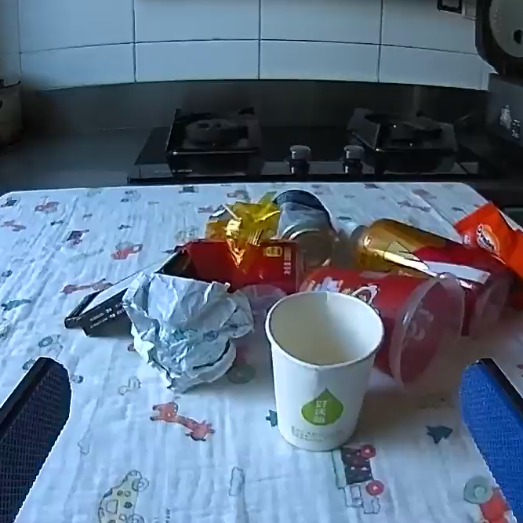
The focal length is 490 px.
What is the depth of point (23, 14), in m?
1.082
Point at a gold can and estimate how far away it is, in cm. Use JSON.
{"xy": [387, 244], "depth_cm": 43.7}
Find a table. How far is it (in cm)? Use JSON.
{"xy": [183, 505], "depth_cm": 24.1}
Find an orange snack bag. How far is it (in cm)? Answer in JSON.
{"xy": [509, 245], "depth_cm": 36.5}
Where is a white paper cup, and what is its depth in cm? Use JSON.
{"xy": [322, 369], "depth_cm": 23.8}
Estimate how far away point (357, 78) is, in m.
1.244
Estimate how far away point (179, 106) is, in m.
1.215
